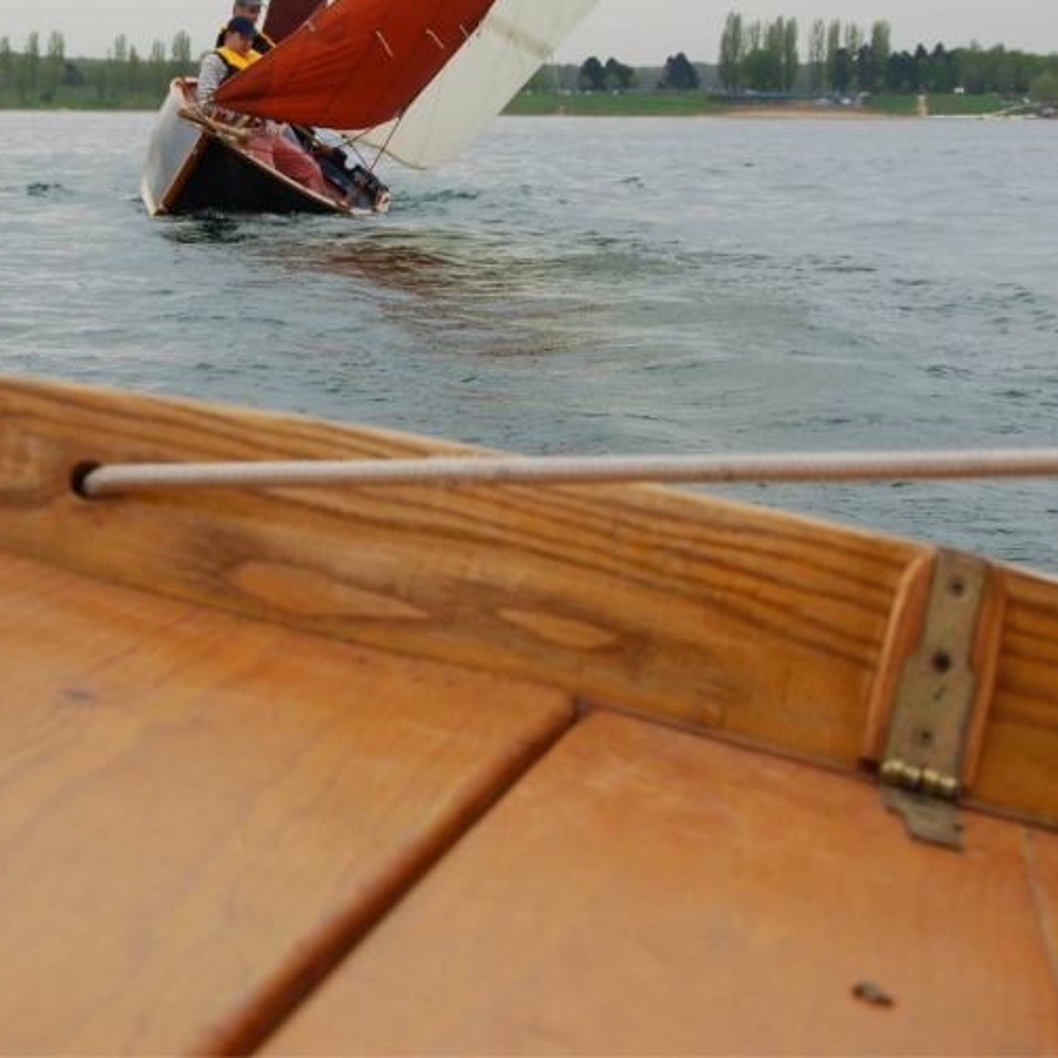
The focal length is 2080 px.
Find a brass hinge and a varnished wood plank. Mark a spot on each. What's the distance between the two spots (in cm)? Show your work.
Brass hinge: at (933, 691), depth ≈ 63.4 cm
Varnished wood plank: at (697, 918), depth ≈ 54.7 cm
Gap in the image plane ≈ 9.8 cm
Depth gap = 63.4 - 54.7 = 8.7 cm
Total distance = sqrt(gap in the image plane^2 + depth gap^2) = sqrt(9.8^2 + 8.7^2) = 13.1 cm
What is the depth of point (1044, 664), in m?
0.62
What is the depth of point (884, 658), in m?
0.64
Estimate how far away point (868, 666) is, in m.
0.64
